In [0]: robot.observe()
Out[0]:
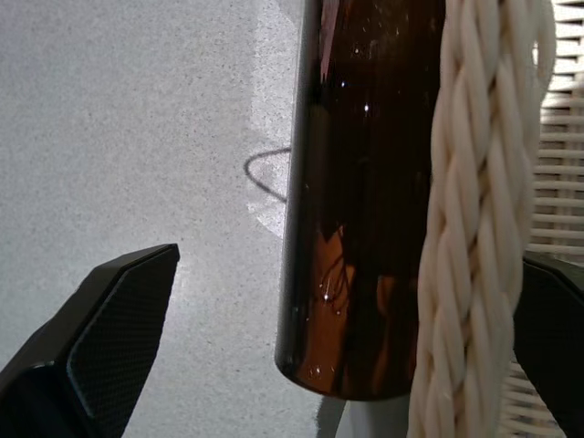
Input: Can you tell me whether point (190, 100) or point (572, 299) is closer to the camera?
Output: point (572, 299)
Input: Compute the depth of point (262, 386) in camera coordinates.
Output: 51.6 cm
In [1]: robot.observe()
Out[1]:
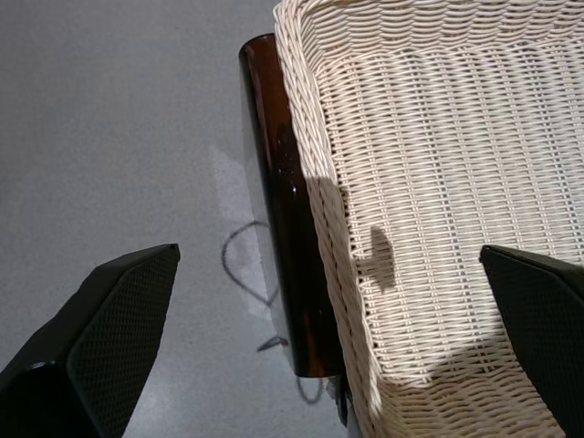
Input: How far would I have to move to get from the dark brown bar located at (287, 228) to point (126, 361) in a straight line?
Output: 20.4 cm
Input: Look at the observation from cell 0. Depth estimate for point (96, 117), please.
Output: 50.3 cm
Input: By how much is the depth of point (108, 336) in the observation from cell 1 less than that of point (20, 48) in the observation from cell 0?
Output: 44.4 cm
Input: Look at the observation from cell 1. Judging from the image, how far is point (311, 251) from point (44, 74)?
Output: 72.4 cm
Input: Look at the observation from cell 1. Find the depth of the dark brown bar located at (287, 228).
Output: 28.0 cm
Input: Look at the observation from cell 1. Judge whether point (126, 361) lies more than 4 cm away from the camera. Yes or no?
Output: yes
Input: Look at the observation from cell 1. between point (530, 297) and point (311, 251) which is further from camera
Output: point (311, 251)
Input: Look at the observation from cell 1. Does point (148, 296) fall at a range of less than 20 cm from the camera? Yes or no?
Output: yes
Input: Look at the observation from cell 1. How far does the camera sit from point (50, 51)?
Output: 69.9 cm
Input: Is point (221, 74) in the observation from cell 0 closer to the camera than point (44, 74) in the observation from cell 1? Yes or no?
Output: yes
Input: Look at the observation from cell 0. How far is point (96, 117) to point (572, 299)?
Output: 56.7 cm
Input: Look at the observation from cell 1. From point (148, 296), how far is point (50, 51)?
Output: 82.5 cm
